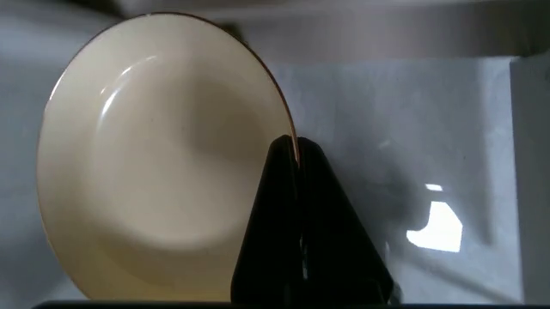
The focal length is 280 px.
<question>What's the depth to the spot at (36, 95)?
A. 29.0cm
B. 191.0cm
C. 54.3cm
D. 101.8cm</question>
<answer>C. 54.3cm</answer>
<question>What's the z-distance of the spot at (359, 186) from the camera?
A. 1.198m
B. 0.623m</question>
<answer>B. 0.623m</answer>
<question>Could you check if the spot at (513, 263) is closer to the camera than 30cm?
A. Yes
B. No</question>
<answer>B. No</answer>
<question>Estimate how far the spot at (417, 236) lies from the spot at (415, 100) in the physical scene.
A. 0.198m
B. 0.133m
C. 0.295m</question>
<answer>C. 0.295m</answer>
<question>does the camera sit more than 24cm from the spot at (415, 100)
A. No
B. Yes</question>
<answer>B. Yes</answer>
